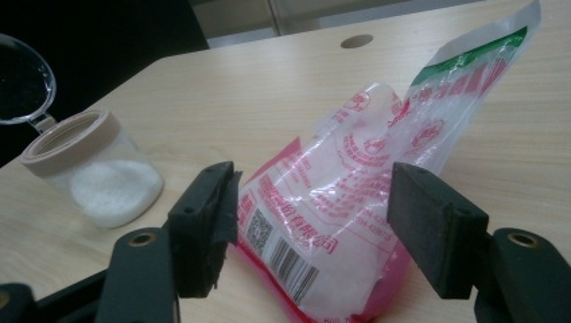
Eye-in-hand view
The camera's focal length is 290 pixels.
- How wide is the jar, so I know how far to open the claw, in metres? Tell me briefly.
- Just about 0.069 metres.
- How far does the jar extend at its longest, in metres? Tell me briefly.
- It comes to about 0.115 metres.
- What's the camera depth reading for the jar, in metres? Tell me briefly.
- The depth is 0.238 metres.
